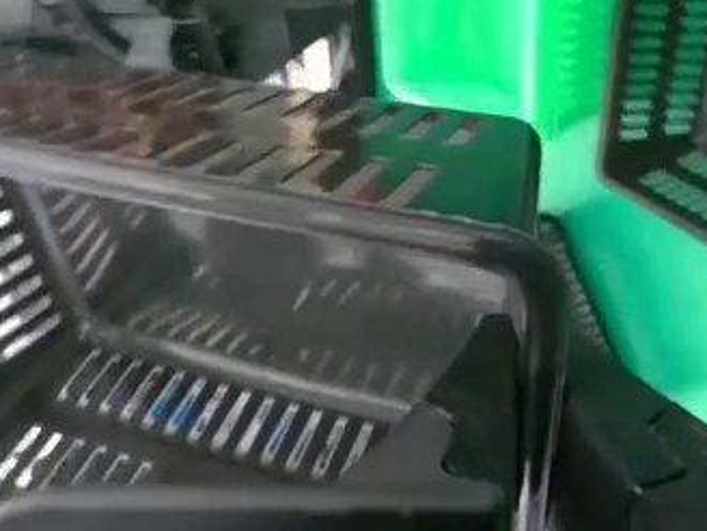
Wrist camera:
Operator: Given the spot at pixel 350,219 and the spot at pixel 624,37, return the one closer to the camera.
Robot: spot at pixel 350,219
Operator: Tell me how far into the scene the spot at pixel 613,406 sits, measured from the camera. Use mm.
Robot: 71
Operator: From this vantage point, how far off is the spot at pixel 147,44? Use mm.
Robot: 348
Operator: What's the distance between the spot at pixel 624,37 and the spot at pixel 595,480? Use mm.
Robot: 251
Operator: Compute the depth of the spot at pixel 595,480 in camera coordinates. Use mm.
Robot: 67
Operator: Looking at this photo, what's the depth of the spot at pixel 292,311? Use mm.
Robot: 187
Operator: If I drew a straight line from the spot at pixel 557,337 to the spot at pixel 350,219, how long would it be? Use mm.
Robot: 28
